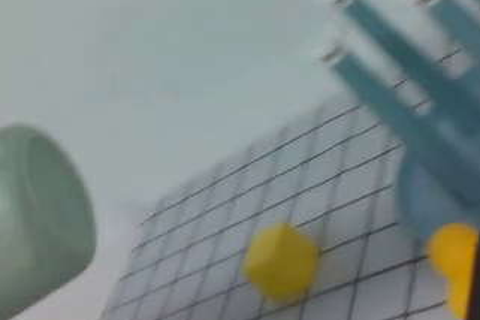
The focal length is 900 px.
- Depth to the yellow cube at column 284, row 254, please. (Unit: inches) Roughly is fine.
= 22
